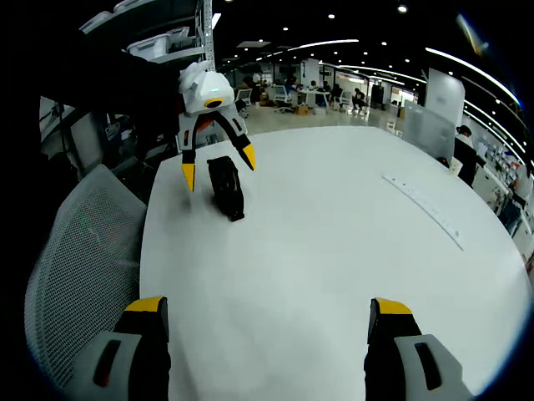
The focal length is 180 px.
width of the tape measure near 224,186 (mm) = 47
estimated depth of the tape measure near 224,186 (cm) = 27.9
